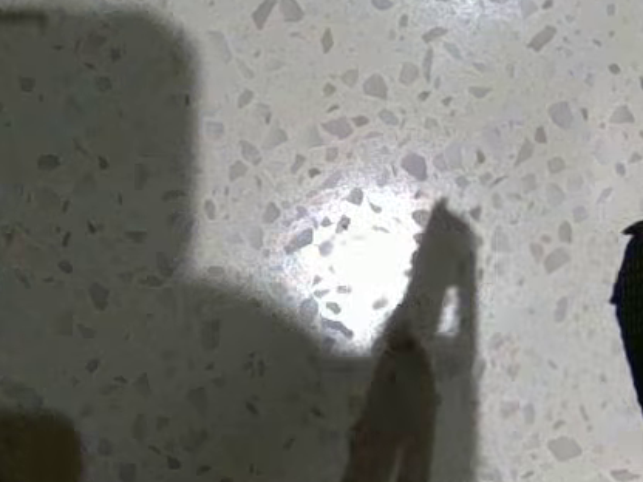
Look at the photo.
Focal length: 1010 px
The camera depth at the point at (166, 223) is 18 cm.
The distance from the camera to the point at (557, 56) is 19 cm.
The point at (557, 56) lies at a distance from the point at (166, 223) of about 8 cm.
The range from the camera to the point at (152, 396) is 18 cm.
Measured in 3D, the distance from the point at (152, 396) to the point at (34, 115) is 6 cm.
